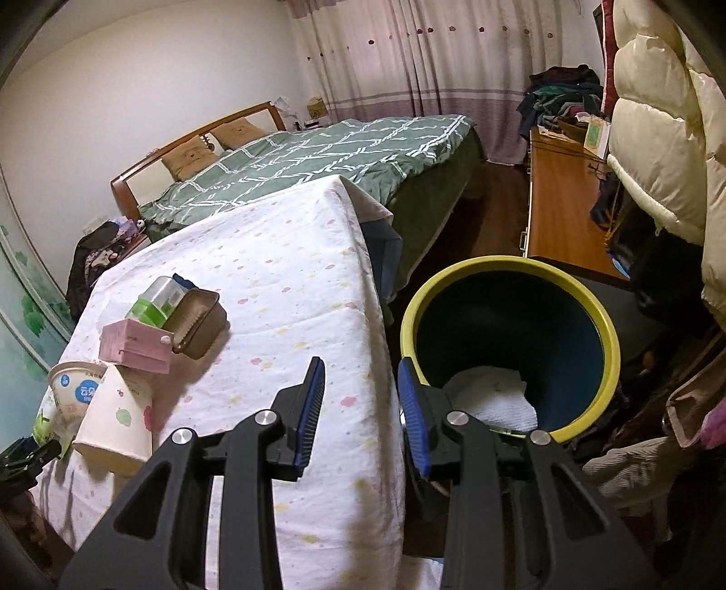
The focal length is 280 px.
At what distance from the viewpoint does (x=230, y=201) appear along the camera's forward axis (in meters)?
1.207

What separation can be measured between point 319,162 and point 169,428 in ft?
4.561

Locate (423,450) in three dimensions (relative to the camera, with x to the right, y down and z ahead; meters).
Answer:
(0.018, 0.043, 0.069)

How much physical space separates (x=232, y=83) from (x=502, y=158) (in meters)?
2.919

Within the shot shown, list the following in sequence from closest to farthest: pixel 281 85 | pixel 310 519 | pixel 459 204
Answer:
pixel 310 519, pixel 459 204, pixel 281 85

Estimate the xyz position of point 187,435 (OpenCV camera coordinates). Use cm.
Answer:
(-5.1, 4.1, 6.4)

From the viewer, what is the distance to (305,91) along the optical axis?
2.843 meters

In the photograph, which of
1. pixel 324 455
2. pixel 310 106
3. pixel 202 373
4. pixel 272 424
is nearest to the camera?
pixel 272 424

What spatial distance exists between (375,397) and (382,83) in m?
3.258

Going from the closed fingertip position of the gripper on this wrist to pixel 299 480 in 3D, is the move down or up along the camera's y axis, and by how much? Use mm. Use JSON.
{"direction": "down", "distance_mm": 75}

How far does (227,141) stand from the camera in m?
2.138

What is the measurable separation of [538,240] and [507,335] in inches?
12.48

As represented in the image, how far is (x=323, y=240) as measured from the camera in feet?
1.083

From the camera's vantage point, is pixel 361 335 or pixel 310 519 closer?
pixel 310 519

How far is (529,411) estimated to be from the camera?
0.326 m

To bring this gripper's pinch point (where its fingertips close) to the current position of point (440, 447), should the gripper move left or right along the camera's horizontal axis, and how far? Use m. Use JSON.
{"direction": "right", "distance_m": 0.022}

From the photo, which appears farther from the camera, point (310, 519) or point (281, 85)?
point (281, 85)

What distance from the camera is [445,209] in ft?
4.332

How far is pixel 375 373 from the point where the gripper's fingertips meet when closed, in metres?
0.079

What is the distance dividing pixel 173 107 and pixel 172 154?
535 mm

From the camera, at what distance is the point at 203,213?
1.225m

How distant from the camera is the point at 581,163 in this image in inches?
32.59

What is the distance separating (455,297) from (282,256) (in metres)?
0.218

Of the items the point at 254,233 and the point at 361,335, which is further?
the point at 254,233

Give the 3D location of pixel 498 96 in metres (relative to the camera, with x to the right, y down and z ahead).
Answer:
(1.306, -1.896, 1.887)

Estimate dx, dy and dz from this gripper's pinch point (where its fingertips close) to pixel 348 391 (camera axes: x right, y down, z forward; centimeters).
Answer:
(-0.9, 2.8, 5.4)

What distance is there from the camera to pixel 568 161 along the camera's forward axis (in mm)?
861
